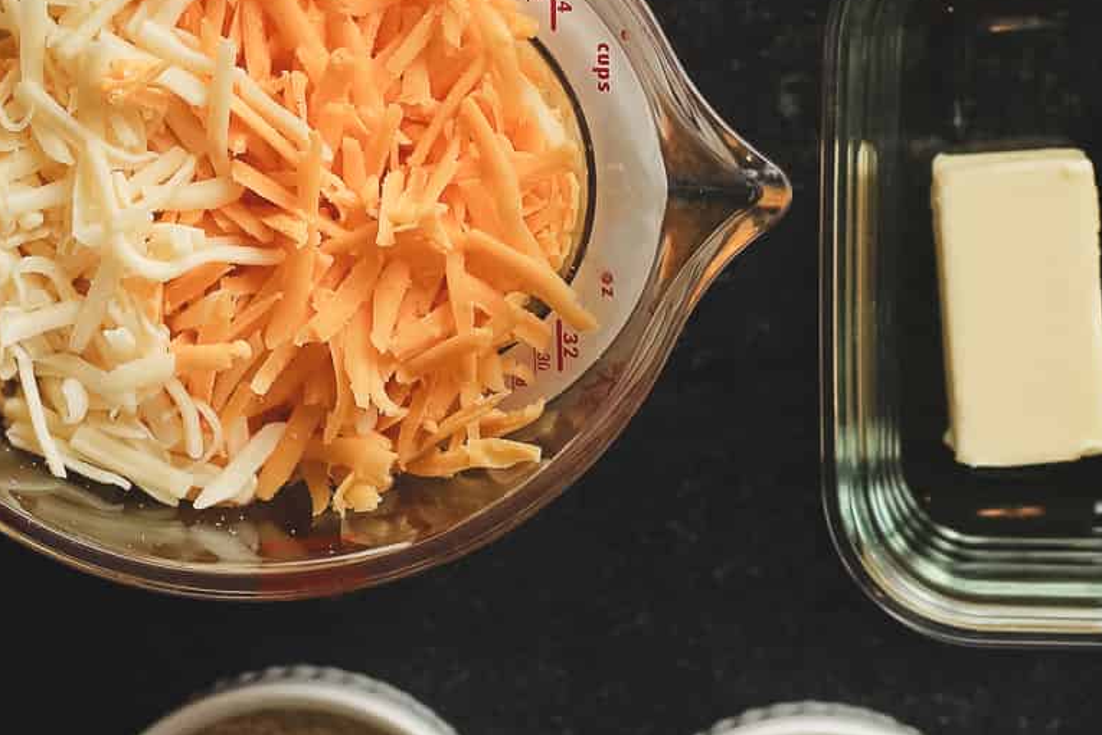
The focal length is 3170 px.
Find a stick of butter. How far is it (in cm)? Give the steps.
Pixel: (1022, 307)
Edge pixels: (1009, 152), (1035, 463)
Size in pixels = sqrt((1035 - 1009)^2 + (463 - 152)^2) = 312 px
Actual size: about 6.3 cm
Depth = focal length * actual size / size in pixels = 3170 * 6.3 / 312 = 64.0 cm
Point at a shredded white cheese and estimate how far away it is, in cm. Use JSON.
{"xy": [68, 206], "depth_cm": 54.5}
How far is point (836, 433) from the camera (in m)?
0.647
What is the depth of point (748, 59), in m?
0.650
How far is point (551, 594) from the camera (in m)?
0.655
